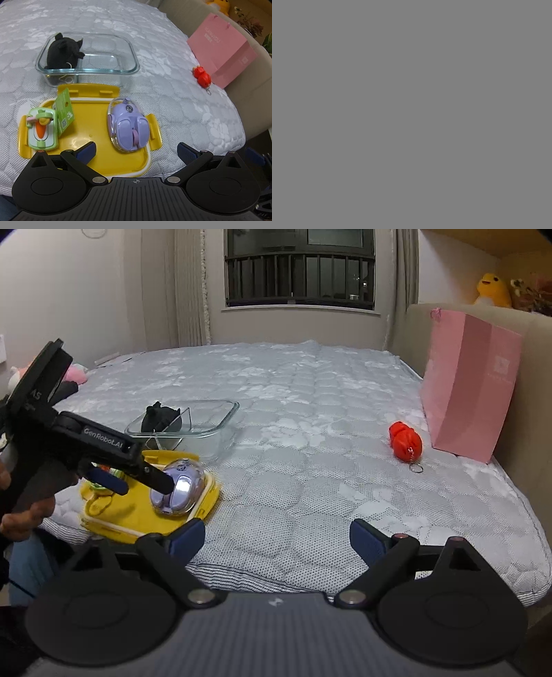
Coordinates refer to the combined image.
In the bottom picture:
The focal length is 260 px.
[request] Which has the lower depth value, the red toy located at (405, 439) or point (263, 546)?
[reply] Going with point (263, 546).
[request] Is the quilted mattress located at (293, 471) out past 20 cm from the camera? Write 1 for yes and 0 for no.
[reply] 1
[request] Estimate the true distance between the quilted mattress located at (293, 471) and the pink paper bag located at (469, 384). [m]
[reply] approx 0.338 m
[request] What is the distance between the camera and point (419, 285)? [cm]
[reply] The camera is 105.0 cm from point (419, 285).
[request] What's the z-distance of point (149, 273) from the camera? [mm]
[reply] About 1576 mm.
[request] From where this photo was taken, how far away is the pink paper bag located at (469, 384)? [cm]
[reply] Around 32.9 cm.
